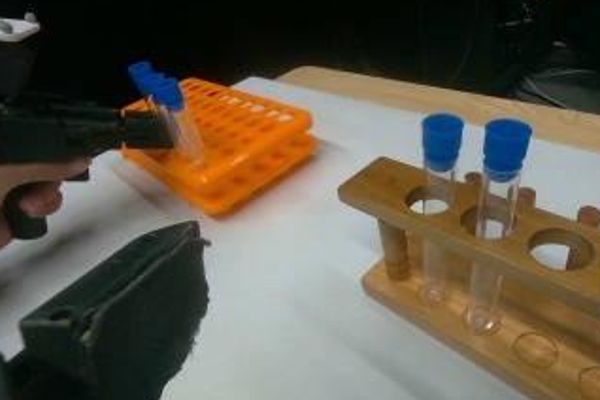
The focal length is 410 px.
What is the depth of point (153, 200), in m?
0.398
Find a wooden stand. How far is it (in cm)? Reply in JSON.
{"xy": [551, 351], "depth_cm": 19.5}
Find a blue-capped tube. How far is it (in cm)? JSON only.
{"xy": [508, 133], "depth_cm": 14.5}
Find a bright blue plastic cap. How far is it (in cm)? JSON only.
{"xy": [440, 125], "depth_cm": 16.1}
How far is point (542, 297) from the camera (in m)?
0.220
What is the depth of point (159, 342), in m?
0.070
